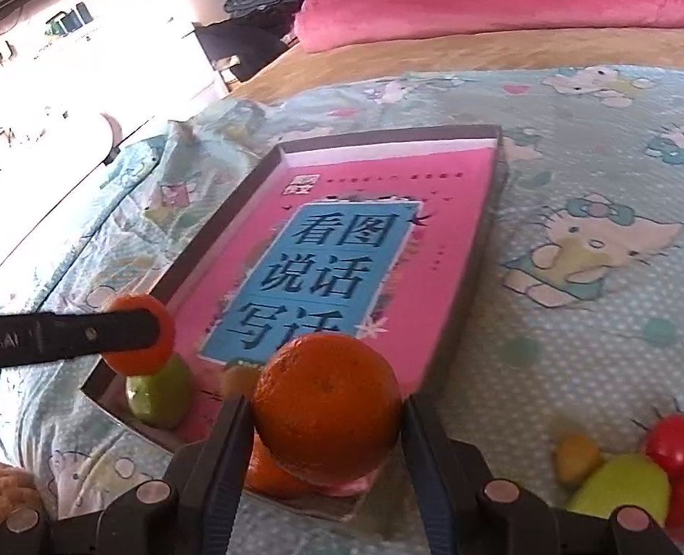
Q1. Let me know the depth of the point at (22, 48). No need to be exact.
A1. About 115 centimetres.

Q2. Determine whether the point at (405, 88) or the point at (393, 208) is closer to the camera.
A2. The point at (393, 208) is nearer.

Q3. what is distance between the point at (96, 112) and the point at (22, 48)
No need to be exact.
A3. Just about 47 centimetres.

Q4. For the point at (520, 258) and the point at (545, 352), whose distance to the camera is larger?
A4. The point at (520, 258) is the more distant one.

